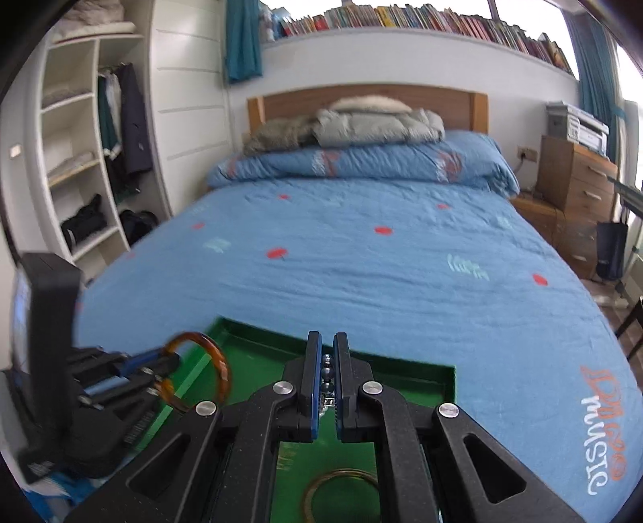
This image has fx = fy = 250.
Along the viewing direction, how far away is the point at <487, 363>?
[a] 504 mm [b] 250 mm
b

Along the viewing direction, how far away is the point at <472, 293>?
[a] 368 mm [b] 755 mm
a

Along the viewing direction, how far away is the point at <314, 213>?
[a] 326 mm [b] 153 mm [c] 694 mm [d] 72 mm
c

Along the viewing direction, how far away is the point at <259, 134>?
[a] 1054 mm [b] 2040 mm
a

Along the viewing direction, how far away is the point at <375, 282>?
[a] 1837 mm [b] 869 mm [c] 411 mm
c

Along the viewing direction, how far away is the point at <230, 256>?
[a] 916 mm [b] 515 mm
b

